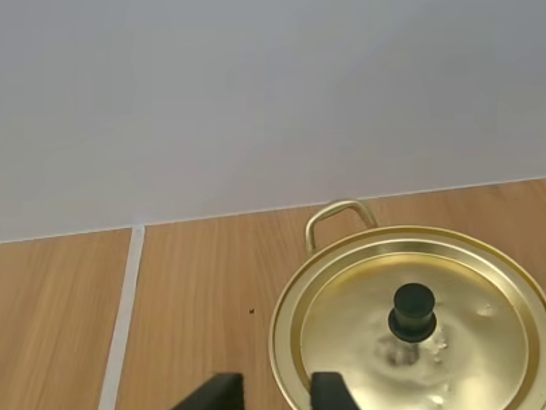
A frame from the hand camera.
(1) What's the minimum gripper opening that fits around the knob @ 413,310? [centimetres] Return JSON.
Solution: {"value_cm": 2.6}
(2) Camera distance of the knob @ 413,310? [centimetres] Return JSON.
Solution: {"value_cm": 28.9}
